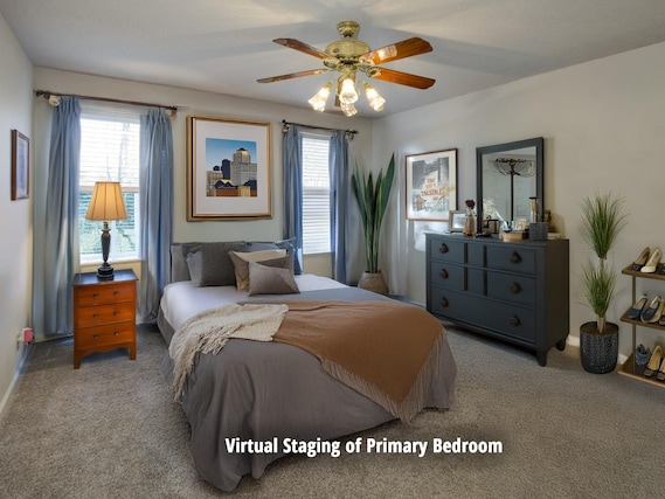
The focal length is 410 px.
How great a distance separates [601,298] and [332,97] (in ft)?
10.2

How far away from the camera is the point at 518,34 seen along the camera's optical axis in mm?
2877

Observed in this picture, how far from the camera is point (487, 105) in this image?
4.20 metres

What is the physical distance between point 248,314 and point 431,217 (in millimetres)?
2998

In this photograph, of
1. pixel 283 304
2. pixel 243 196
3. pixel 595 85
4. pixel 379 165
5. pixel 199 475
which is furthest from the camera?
pixel 379 165

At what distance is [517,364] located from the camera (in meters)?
3.35

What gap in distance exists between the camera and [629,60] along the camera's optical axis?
10.4ft

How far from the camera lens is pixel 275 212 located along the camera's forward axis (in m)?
4.89

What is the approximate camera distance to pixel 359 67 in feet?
8.36

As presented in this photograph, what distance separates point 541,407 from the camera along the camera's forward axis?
8.63ft

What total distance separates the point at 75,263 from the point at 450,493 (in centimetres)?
365

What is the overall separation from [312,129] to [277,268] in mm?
2279

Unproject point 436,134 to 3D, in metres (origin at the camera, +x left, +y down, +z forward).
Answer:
(-1.22, -1.34, 4.81)

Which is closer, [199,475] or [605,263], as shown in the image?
[199,475]

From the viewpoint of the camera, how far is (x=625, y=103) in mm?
3213

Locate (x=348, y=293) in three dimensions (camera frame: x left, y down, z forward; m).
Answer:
(-0.13, 0.34, 3.19)

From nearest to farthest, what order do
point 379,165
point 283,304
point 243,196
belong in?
point 283,304 < point 243,196 < point 379,165

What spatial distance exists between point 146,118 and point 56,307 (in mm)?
1975

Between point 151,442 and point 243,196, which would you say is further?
point 243,196

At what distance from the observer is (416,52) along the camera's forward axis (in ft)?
7.43

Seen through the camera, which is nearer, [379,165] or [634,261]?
[634,261]

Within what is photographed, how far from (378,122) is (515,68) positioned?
2262 mm

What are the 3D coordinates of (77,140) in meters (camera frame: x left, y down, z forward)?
(2.32, -0.99, 3.79)
